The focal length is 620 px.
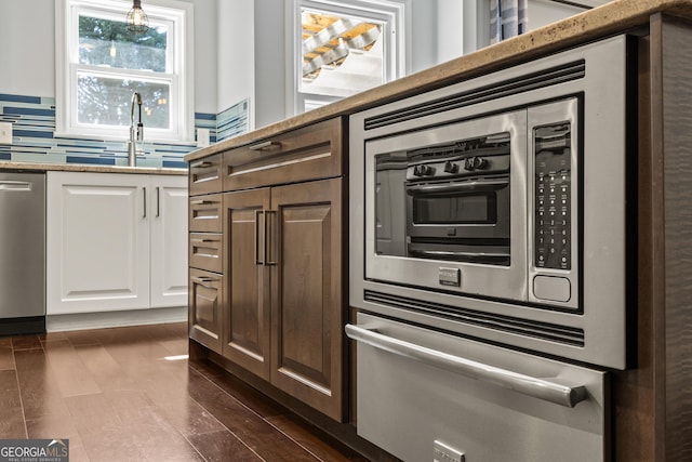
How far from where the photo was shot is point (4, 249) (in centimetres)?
332

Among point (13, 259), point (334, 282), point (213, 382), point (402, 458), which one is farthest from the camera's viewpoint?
point (13, 259)

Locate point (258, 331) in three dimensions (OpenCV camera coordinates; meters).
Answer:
(-0.29, 0.33, 2.03)

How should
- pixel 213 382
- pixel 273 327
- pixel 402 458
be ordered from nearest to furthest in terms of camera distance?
pixel 402 458 < pixel 273 327 < pixel 213 382

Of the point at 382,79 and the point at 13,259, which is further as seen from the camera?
the point at 382,79

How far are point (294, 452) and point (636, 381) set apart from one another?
1.00m

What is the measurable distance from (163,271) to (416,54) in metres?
2.32

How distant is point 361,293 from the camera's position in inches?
59.0

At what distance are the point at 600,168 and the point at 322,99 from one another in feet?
11.1

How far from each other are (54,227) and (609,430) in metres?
3.22

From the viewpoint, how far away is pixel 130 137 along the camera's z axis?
4020mm

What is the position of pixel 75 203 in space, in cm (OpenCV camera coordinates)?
(-151, -15, 344)

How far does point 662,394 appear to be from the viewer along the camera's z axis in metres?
0.83

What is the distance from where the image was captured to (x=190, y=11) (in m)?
4.27

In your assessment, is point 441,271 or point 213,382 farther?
point 213,382

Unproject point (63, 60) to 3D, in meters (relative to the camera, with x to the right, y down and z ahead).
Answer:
(-1.79, -1.08, 3.92)

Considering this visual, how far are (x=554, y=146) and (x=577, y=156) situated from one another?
51mm

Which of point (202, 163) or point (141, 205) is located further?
point (141, 205)

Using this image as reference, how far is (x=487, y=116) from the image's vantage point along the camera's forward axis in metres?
1.10

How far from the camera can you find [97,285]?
349 cm

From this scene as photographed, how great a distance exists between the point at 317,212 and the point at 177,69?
3.02m

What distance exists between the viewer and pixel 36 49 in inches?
152

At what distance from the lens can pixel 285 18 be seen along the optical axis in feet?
12.8
